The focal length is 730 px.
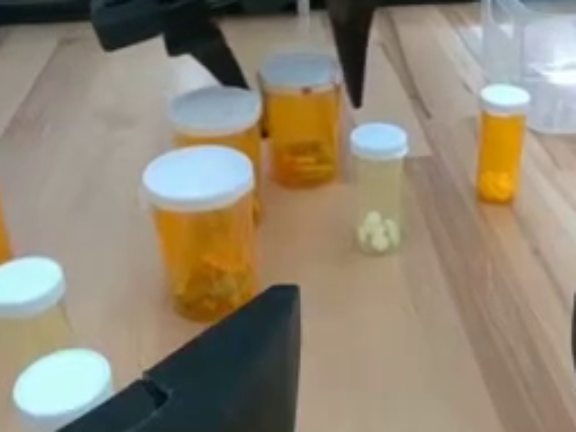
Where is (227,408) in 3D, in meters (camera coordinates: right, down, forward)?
(-0.005, 0.018, 0.071)

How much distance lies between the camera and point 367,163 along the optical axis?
344 mm

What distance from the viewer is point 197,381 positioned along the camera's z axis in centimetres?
7.5

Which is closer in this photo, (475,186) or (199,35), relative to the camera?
(199,35)

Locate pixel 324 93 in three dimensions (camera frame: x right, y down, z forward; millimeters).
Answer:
(21, -67, 403)

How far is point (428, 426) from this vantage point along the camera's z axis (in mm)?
279

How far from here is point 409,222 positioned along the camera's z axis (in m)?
0.396

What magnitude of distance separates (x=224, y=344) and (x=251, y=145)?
11.42 inches

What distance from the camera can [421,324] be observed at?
0.327 metres

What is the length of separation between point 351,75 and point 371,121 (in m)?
0.090

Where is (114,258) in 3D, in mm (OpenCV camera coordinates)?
(-86, 21, 386)

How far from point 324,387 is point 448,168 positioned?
0.191 meters

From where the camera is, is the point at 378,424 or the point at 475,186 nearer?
the point at 378,424

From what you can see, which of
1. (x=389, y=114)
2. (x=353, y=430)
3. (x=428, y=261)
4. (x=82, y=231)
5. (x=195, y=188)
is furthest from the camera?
(x=389, y=114)

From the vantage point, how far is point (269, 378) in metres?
0.086

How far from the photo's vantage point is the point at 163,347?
32.8 cm

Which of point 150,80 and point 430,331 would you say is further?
point 150,80

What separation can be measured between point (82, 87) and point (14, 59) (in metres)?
0.092

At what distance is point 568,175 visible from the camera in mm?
426

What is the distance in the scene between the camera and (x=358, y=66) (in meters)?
0.415

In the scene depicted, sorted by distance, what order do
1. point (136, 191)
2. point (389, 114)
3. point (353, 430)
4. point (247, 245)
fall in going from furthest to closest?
1. point (389, 114)
2. point (136, 191)
3. point (247, 245)
4. point (353, 430)

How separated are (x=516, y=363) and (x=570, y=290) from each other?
0.059 meters

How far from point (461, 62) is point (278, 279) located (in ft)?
1.021
